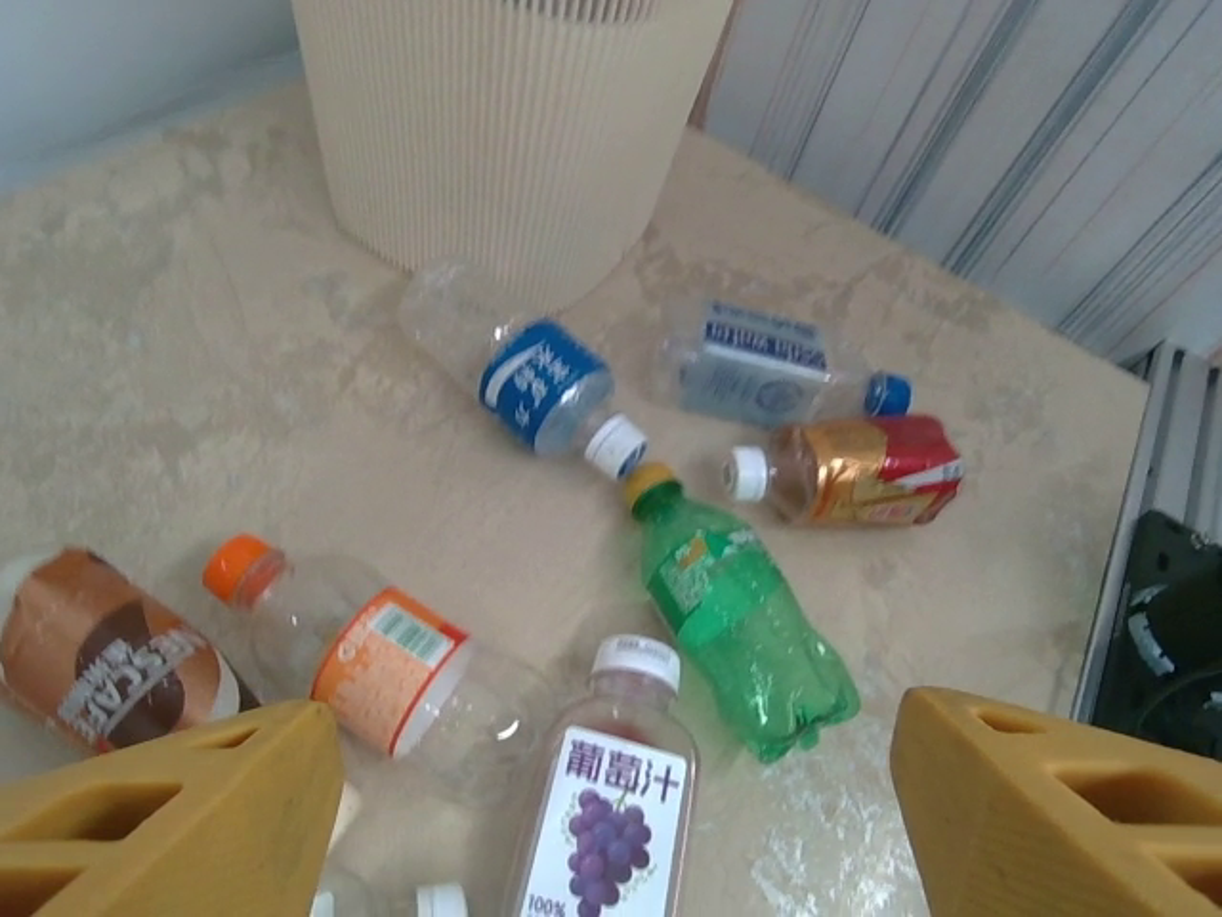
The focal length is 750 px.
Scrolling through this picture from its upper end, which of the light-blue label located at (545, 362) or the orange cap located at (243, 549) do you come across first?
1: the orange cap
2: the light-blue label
2: the light-blue label

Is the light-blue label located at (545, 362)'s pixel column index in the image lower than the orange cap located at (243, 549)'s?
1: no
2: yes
1: no

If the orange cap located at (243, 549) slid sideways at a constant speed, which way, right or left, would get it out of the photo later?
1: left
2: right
2: right

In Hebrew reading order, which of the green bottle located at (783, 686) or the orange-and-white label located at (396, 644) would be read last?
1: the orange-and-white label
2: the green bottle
1: the orange-and-white label

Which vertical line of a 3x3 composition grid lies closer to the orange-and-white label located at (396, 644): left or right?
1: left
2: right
1: left

